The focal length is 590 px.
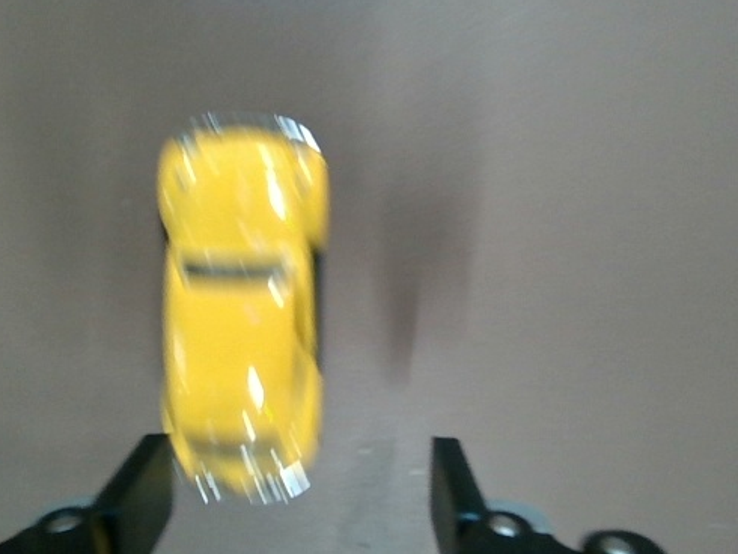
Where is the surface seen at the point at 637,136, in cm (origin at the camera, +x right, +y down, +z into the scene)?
(8.5, -4.5, 18.6)

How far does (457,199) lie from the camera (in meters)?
0.184

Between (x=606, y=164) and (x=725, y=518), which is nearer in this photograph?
(x=606, y=164)

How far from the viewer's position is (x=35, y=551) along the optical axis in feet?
0.343

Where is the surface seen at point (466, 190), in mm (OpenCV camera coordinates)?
(31, -27, 184)

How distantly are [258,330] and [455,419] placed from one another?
0.088 meters

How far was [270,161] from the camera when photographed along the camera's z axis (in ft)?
0.454

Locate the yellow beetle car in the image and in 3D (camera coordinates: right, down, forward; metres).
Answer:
(241, 339), at (-0.030, 0.014, 0.135)

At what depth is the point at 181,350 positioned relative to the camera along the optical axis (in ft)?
0.447

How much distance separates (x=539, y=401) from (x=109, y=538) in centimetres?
13.6

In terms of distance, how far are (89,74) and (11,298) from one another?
0.243ft

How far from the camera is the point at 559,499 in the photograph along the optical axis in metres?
0.204

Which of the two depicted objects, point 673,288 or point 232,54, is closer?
point 232,54

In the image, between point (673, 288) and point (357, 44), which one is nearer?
point (357, 44)

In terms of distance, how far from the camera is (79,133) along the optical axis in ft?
0.563

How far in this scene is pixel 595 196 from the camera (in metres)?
0.188

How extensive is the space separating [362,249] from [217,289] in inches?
2.40

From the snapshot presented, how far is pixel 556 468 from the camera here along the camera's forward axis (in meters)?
0.202
